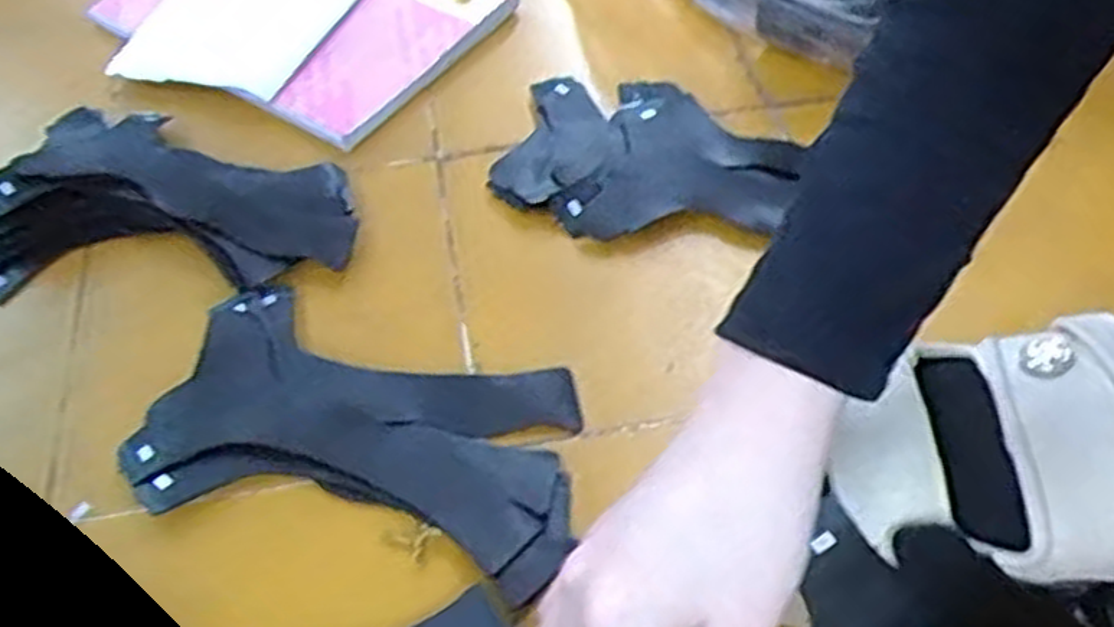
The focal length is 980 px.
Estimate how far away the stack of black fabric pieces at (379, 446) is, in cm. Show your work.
Opposite edges: (136, 431), (573, 544)
Physical span ≈ 20.9 cm
Span in the image = √((573 − 136)² + (544 − 431)²) = 451 px
Distance = focal length × physical span / span in the image = 980 × 20.9 / 451 = 45.4 cm
